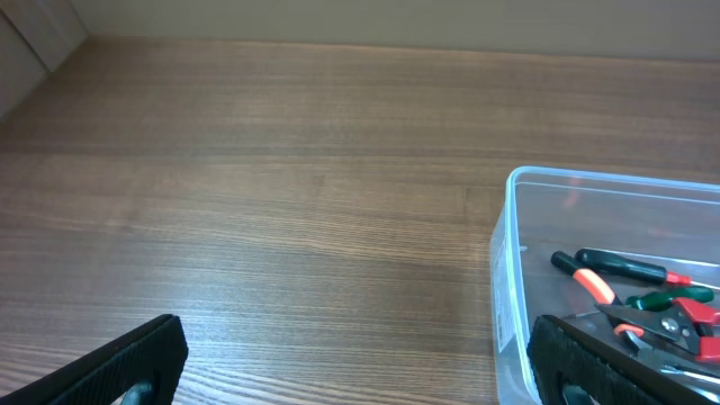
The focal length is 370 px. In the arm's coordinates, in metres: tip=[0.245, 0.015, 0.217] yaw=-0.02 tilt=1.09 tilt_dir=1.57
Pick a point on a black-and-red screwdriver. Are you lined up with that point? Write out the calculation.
Black-and-red screwdriver: at (609, 263)
Spot straight below the gripper: below the image
Gap right in the image ≈ 0.226 m
Gap up in the image ≈ 0.128 m
Image right, in the arm's axes = (cos(yaw), sin(yaw)) = (cos(-0.02), sin(-0.02)) = (1.000, -0.020)
Image up, in the arm's axes = (-sin(yaw), cos(yaw)) = (0.020, 1.000)
Move = gap right × image right + gap up × image up = 0.226 × (1.000, -0.020) + 0.128 × (0.020, 1.000) = (0.229, 0.123) m
New position = tip + move = (0.245, 0.015) + (0.229, 0.123) = (0.474, 0.138) m
Length of the move = √(0.229² + 0.123²) = 0.260 m
Lined up (within 0.02 m)? 0.260 ≥ 0.02, so no
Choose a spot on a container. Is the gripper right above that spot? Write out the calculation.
Container: at (644, 218)
Spot straight below the gripper: below the image
Gap right in the image ≈ 0.260 m
Gap up in the image ≈ 0.162 m
Image right, in the arm's axes = (cos(yaw), sin(yaw)) = (cos(-0.02), sin(-0.02)) = (1.000, -0.020)
Image up, in the arm's axes = (-sin(yaw), cos(yaw)) = (0.020, 1.000)
Move = gap right × image right + gap up × image up = 0.260 × (1.000, -0.020) + 0.162 × (0.020, 1.000) = (0.263, 0.157) m
New position = tip + move = (0.245, 0.015) + (0.263, 0.157) = (0.508, 0.172) m
Length of the move = √(0.263² + 0.157²) = 0.306 m
Lined up (within 0.02 m)? 0.306 ≥ 0.02, so no
